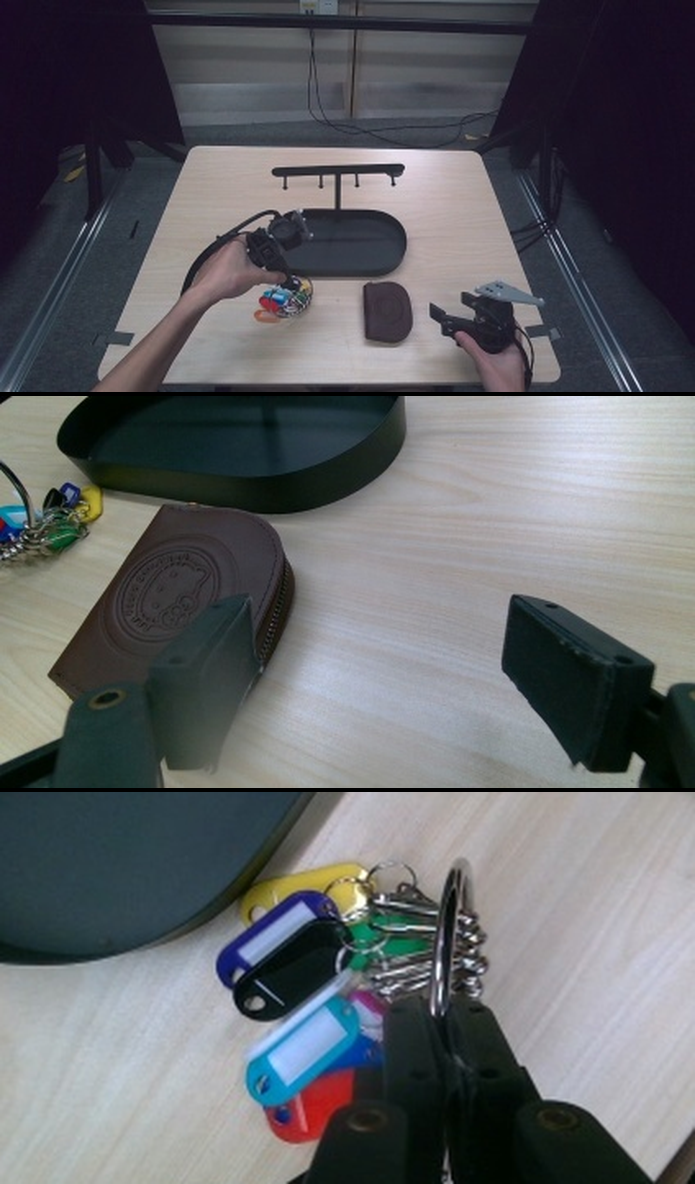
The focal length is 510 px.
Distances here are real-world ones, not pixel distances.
Determine the distance from the spot at 158,873 to the spot at 27,1056. Round it.
~8 cm
Tell me if the spot at 637,880 is beyond 10 cm from the camera.
Yes
What's the range from the camera to the spot at 132,857? Round it.
~18 cm
